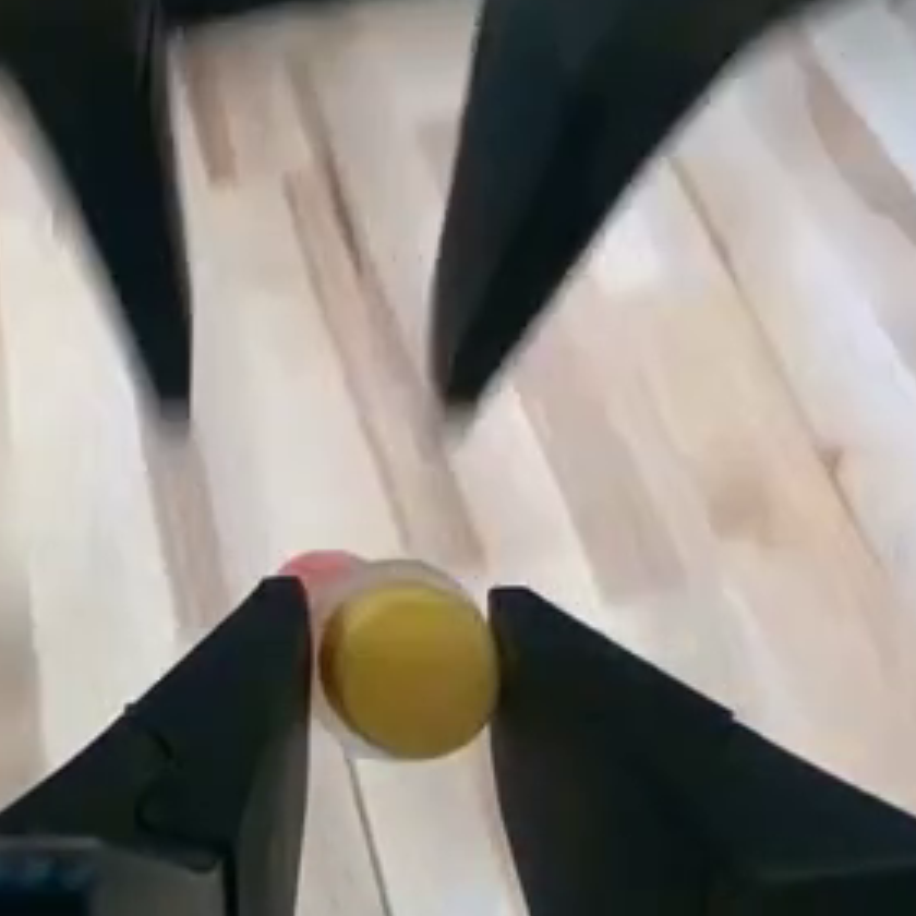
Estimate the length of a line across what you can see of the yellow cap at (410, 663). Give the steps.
Physical span ≈ 1.6 cm
Opposite edges: (410, 583), (410, 757)
Apparent span = 757 - 583 = 174 px
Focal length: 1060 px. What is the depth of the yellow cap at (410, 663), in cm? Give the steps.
Depth = focal length * physical span / apparent span = 1060 * 1.6 / 174 = 9.7 cm
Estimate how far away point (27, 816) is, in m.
0.06
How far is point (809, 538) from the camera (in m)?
0.34
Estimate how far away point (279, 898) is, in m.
0.08
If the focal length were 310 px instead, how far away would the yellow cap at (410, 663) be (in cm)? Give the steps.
Depth = focal length * physical span / apparent span = 310 * 1.6 / 174 = 2.9 cm
